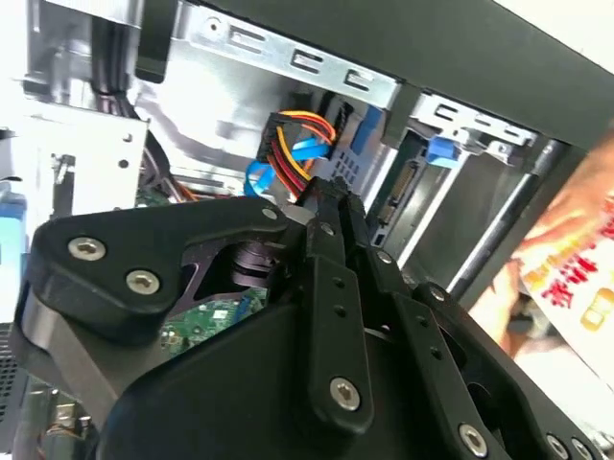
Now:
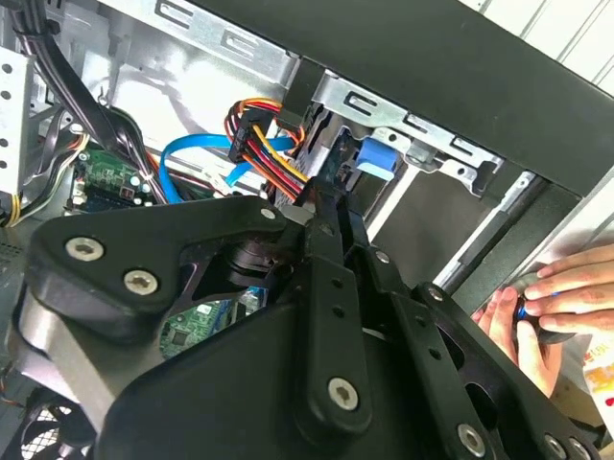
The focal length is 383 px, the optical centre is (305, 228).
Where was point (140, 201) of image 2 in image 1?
hidden
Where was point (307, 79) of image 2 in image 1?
[406, 99]
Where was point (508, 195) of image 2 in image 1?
[539, 160]
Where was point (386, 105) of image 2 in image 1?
[464, 110]
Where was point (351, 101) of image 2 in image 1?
[439, 111]
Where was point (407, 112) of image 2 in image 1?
[478, 112]
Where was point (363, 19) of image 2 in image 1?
[456, 45]
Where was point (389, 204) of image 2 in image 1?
[444, 188]
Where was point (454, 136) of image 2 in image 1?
[508, 124]
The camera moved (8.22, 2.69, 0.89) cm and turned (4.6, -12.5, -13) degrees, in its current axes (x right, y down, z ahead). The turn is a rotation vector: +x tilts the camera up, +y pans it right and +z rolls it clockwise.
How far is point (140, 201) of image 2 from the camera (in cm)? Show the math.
In image 1: hidden, so can't triangulate
Estimated depth ≈ 31.6 cm
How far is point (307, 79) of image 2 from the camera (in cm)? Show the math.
In image 1: (406, 99)
Lens distortion: small
With the camera's turn undone = (406, 99) rotated by (-4.6, 12.5, 13) degrees = (524, 159)
Parallax in x = 524 - 307 = 217 px
Pixels from centre = 524 - 305 = 219 px
Depth = (focal length × move right - pixels from centre × move ahead) / parallax = (383 × 8.22 - 219 × 0.89) / 217 = (3148.26 - 194.91) / 217 = 2953.35 / 217 = 13.6 cm
